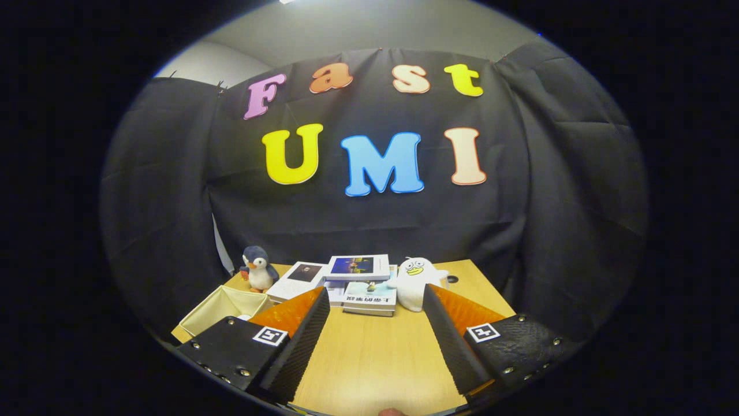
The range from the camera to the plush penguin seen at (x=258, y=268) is 0.593m.
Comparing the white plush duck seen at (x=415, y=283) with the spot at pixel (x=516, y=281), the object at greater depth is the spot at pixel (x=516, y=281).
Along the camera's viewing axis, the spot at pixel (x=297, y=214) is 0.898m out.
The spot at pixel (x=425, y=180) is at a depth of 0.808m.
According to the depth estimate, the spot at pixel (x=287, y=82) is 0.692m from the camera.
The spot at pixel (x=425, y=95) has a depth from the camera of 0.688m.
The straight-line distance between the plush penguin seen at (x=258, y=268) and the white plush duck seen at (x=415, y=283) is 0.568m.
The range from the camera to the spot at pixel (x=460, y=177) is 0.782m.
